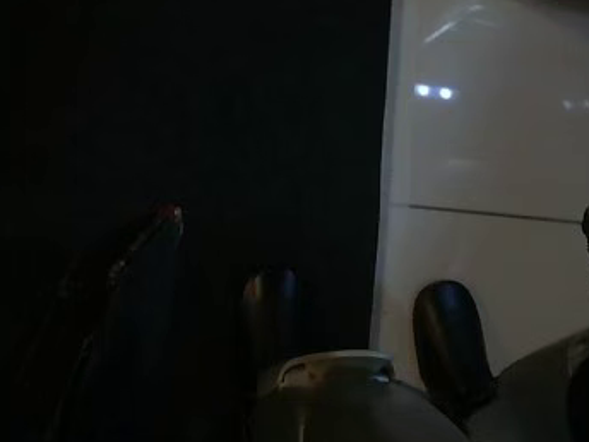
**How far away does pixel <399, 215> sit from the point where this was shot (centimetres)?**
65.6 cm

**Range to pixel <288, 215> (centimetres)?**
63.4 cm

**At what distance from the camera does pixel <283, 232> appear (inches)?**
24.9 in

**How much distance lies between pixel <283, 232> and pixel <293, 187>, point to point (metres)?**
0.042 m

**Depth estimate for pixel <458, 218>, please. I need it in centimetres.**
66.8 cm

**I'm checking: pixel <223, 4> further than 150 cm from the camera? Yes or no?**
no

